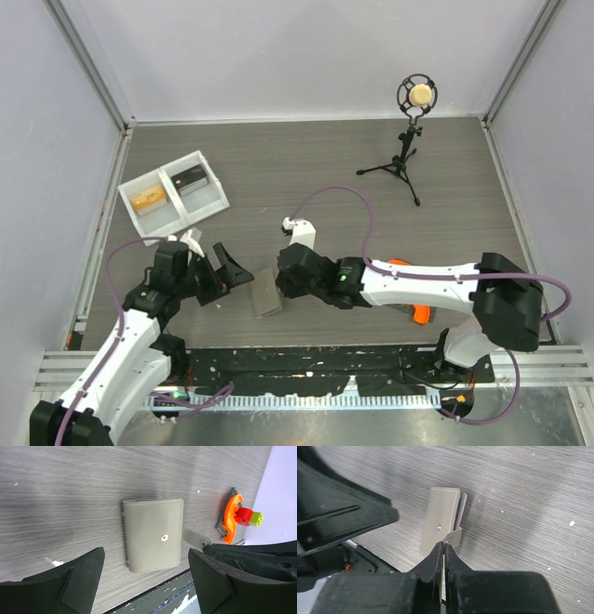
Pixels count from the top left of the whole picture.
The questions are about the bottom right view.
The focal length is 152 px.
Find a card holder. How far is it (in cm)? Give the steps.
Position in the image: (442, 519)
Edges: (425, 519), (459, 525)
Apparent size = √((459 − 425)² + (525 − 519)²) = 35 px
True size ≈ 4.7 cm
Distance = focal length × true size ÷ apparent size = 152 × 4.7 ÷ 35 = 20.4 cm
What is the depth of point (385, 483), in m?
0.278
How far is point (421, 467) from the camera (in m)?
0.246
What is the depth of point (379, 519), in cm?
14.7
